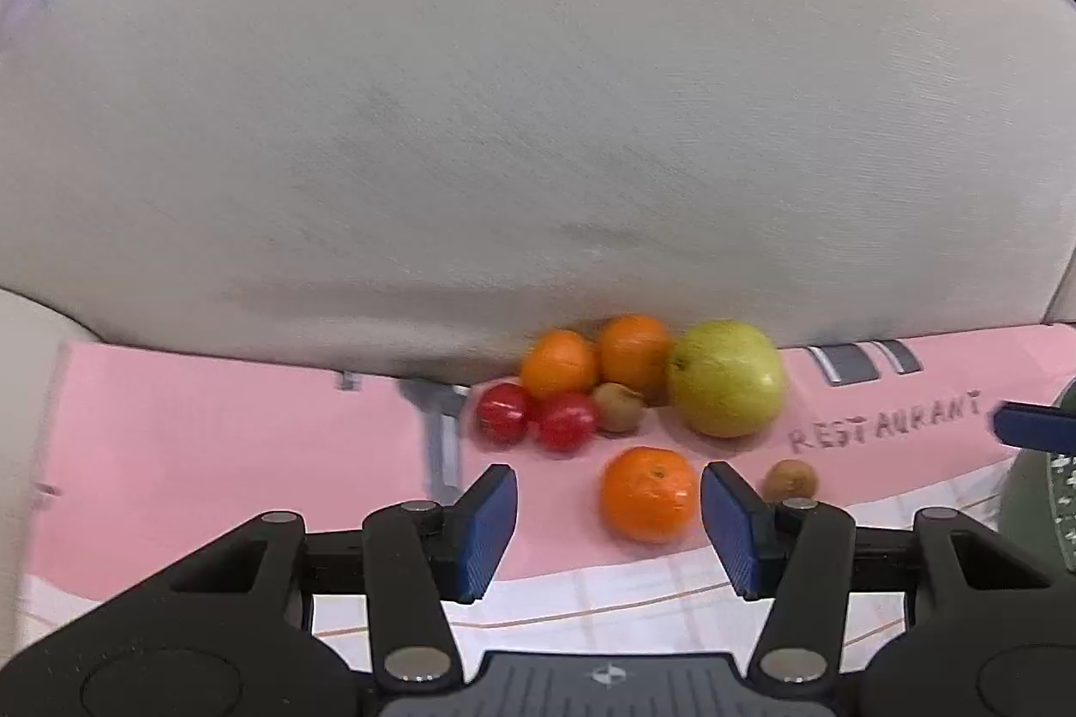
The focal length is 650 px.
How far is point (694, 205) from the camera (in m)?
0.342
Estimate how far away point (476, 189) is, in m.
0.304
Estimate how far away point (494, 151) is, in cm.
29.8
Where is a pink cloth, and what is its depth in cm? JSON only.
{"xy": [201, 438], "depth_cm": 26.3}
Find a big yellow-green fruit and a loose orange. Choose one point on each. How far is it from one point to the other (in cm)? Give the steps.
Big yellow-green fruit: pixel (724, 378), depth ≈ 31.4 cm
Loose orange: pixel (646, 496), depth ≈ 27.3 cm
Offset across the image ≈ 6.2 cm
Depth offset = 31.4 - 27.3 = 4.1 cm
Distance = √(offset across the image² + depth offset²) = √(6.2² + 4.1²) = 7.4 cm
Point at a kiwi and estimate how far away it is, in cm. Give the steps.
Pixel: (618, 407)
Opposite edges: (613, 382), (626, 434)
Size in pixels = √((626 - 613)² + (434 - 382)²) = 54 px
Physical size ≈ 2.8 cm
Depth = focal length · physical size / size in pixels = 650 · 2.8 / 54 = 33.7 cm
